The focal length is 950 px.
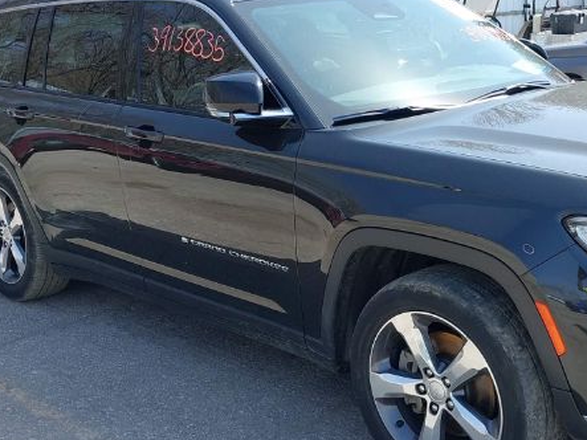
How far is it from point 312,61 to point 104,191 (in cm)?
142

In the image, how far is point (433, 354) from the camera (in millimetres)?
3292

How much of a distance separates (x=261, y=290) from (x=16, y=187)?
2.21m

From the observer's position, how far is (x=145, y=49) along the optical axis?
4.53 m

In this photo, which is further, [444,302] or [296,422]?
[296,422]

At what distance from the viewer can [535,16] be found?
1629 cm

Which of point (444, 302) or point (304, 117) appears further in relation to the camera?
point (304, 117)

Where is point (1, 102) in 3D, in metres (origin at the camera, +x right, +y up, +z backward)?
(-1.66, 0.67, -5.59)

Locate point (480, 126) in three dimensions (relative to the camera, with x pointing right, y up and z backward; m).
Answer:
(0.71, 0.35, -3.54)

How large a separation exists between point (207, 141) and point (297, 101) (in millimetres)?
505

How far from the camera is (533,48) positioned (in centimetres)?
505

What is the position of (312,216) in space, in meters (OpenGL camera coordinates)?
(0.07, 0.01, -3.62)

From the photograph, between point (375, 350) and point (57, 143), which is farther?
point (57, 143)

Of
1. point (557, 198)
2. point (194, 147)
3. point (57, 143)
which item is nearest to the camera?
point (557, 198)

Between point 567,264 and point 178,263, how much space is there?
6.84 feet

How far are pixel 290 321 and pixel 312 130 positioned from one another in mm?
786

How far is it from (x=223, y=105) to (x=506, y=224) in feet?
4.16

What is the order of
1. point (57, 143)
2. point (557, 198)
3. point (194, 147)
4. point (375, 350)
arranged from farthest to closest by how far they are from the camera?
point (57, 143) > point (194, 147) > point (375, 350) > point (557, 198)

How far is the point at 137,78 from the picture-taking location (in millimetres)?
4548

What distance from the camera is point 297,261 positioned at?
3736 mm

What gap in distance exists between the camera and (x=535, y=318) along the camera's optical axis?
114 inches

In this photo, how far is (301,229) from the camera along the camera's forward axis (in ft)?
12.1

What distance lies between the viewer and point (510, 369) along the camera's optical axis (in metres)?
2.99
